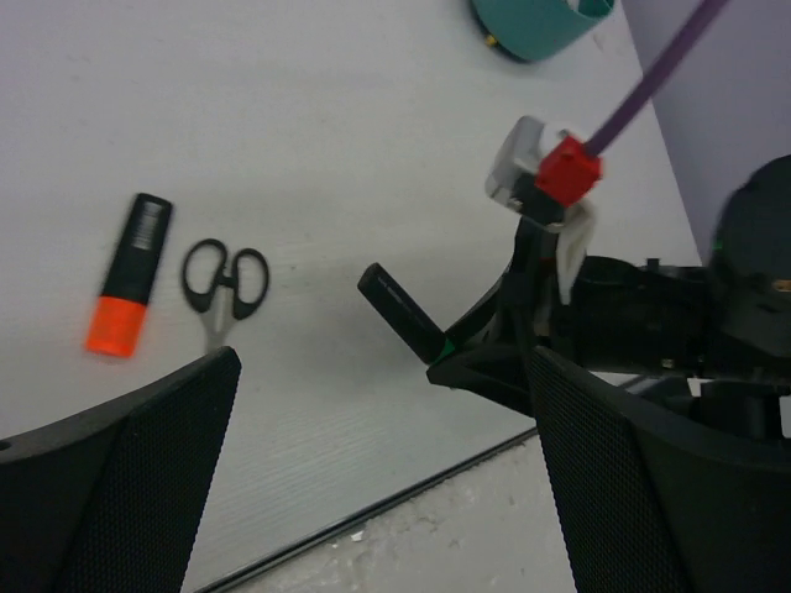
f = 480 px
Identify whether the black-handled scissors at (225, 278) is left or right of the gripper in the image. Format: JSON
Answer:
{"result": "left"}
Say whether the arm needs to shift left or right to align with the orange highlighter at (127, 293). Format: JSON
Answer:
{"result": "left"}
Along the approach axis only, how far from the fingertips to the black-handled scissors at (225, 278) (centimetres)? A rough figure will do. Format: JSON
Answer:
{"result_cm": 15}
